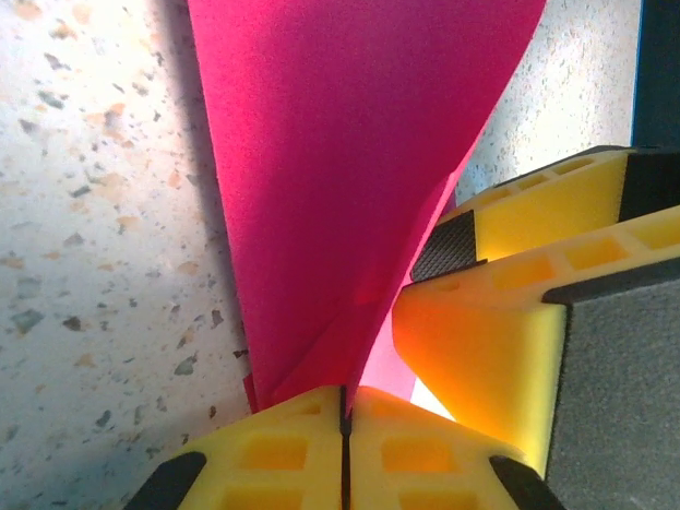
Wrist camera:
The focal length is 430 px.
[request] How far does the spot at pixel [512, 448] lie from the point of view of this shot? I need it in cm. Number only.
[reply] 6.5
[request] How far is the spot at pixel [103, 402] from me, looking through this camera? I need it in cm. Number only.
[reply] 6.6
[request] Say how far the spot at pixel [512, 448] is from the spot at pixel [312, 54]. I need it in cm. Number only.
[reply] 7.7
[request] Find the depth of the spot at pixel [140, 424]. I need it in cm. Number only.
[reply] 7.1
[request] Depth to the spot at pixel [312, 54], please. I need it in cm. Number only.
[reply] 8.0
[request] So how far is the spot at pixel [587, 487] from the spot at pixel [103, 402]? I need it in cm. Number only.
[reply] 7.9
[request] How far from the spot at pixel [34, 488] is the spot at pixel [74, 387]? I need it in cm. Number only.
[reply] 1.4
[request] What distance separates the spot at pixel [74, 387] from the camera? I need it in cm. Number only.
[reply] 6.2
